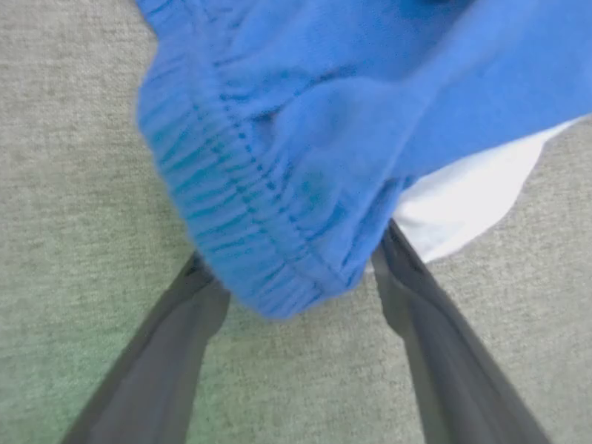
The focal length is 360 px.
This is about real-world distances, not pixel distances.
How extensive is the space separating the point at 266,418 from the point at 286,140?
0.08m

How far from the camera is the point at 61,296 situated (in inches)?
3.60

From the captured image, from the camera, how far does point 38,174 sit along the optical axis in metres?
0.09

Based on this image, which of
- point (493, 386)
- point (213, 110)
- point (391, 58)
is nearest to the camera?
point (493, 386)

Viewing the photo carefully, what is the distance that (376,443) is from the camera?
115mm

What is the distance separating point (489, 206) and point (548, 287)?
40mm

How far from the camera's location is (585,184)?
129mm

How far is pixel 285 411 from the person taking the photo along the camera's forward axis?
0.11 m

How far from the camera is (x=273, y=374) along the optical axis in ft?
0.34

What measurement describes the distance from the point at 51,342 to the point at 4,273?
0.82 inches

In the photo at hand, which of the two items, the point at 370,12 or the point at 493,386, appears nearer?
the point at 493,386

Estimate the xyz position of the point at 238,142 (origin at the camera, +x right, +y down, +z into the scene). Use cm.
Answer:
(-1.4, -2.0, 8.8)

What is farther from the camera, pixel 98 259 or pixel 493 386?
pixel 98 259

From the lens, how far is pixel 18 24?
0.09 metres

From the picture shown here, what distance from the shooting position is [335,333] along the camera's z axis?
10.9 centimetres

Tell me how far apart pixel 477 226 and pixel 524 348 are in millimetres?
47

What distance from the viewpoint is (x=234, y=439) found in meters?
0.10

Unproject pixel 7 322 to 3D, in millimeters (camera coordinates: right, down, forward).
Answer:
(-72, 25, 89)

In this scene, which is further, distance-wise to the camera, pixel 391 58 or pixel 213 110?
pixel 391 58

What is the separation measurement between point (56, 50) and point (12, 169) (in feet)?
0.11

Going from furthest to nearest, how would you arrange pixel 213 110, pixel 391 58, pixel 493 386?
pixel 391 58 → pixel 213 110 → pixel 493 386

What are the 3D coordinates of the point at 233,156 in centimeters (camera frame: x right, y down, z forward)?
(-1.5, -1.6, 8.7)

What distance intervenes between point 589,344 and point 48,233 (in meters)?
0.18
